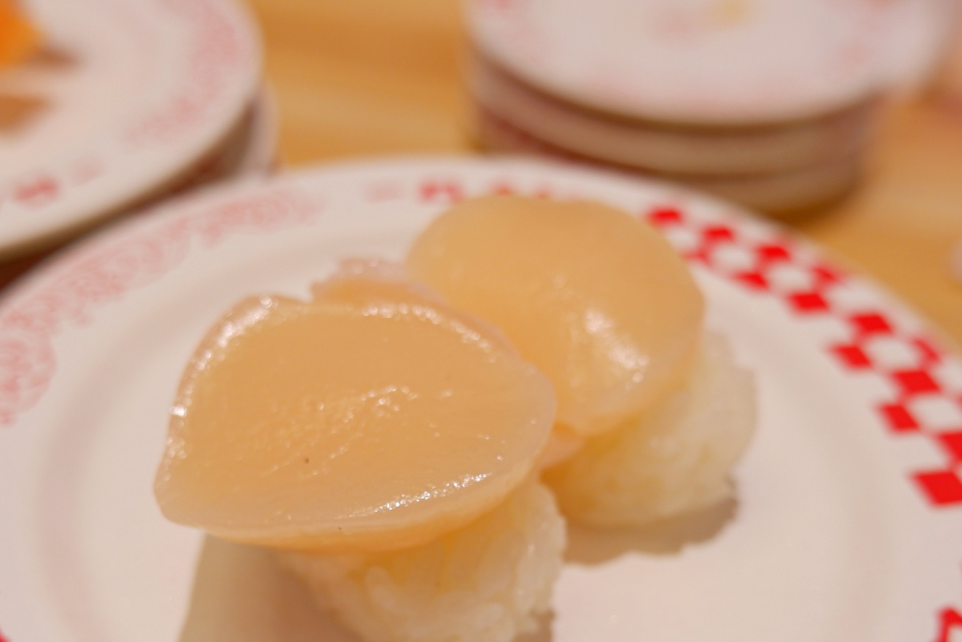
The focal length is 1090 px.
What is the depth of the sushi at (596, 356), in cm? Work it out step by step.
Edge pixels: (497, 194), (705, 509)
Actual size ≈ 4.9 cm
Size in pixels = √((705 - 497)² + (509 - 194)²) = 377 px
Depth = focal length × actual size / size in pixels = 1090 × 4.9 / 377 = 14.2 cm
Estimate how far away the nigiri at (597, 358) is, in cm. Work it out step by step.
Edge pixels: (493, 194), (700, 509)
Actual size ≈ 4.9 cm
Size in pixels = √((700 - 493)² + (509 - 194)²) = 377 px
Depth = focal length × actual size / size in pixels = 1090 × 4.9 / 377 = 14.2 cm
